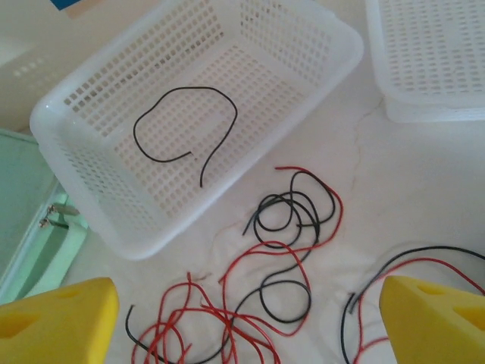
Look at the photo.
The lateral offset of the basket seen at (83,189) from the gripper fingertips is 7.0 inches to the left.
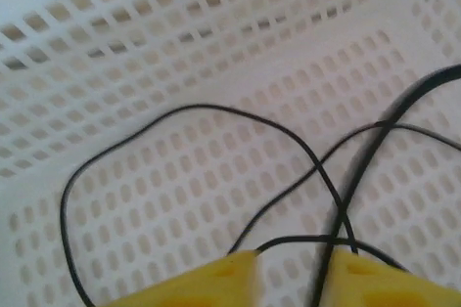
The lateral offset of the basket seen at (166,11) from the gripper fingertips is 2.3 inches to the left.
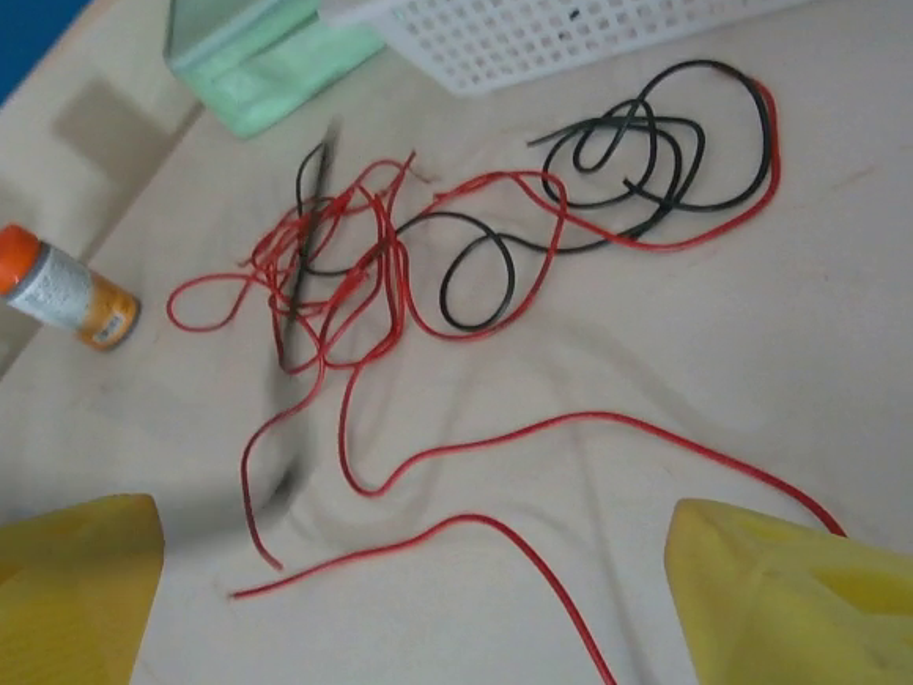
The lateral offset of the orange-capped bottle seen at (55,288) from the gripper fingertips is 10.2 inches to the left.
